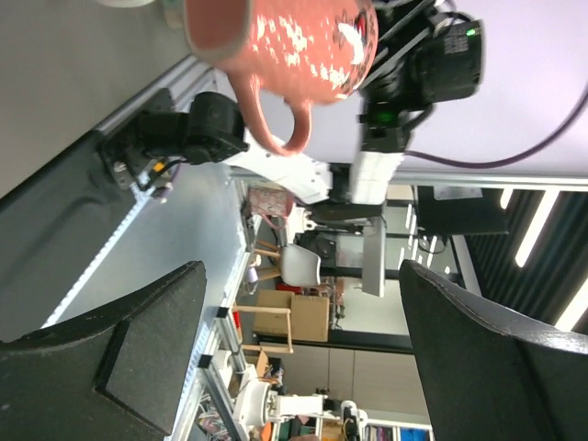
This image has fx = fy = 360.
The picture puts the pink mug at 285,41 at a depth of 0.15 m.
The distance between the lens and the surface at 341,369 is 4.08 m.
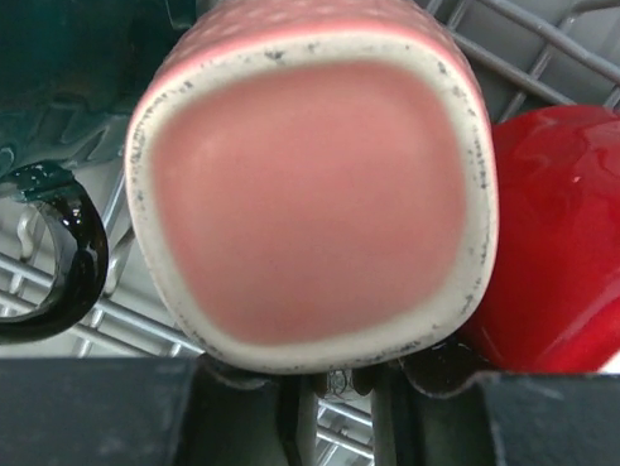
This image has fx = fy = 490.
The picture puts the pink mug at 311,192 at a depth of 0.07 m.
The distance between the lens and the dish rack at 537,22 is 0.13 m.
